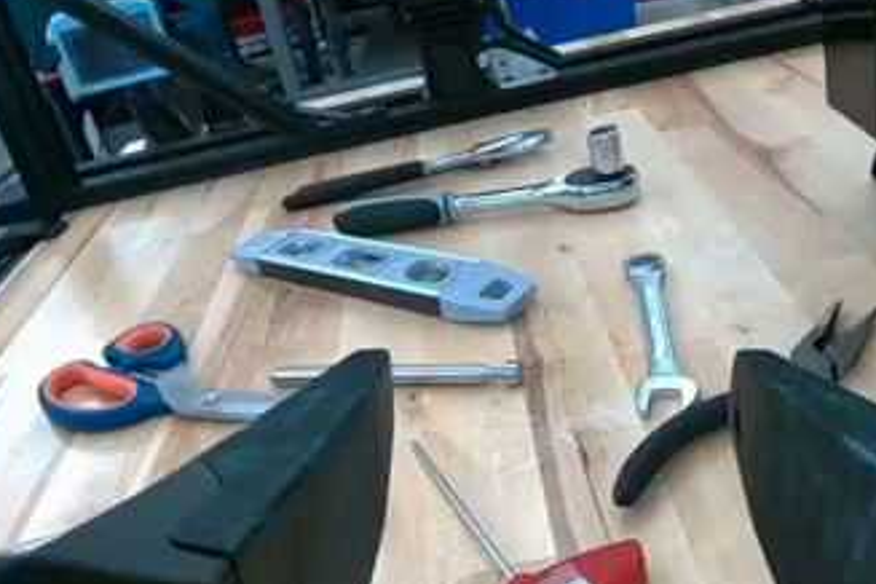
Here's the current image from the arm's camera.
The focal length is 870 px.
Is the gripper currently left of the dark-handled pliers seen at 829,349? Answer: yes
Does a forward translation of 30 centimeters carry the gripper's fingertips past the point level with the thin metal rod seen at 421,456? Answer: yes
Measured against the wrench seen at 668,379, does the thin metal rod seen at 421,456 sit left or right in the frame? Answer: left
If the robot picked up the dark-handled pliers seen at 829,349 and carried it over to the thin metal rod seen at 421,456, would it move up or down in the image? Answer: down
